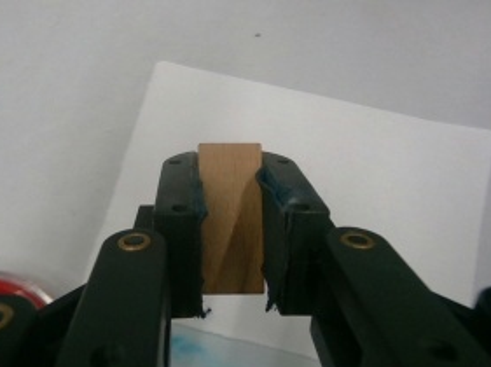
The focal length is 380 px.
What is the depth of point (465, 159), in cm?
15.2
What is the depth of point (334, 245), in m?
0.08
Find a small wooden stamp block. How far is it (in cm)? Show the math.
Location: (233, 214)
Edge pixels: (230, 144), (230, 292)
Apparent span = 292 − 144 = 148 px
Actual span ≈ 3.9 cm
Depth = focal length × actual span / apparent span = 380 × 3.9 / 148 = 10.0 cm
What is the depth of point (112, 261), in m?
0.07
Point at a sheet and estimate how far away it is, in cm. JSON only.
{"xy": [362, 194], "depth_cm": 15.1}
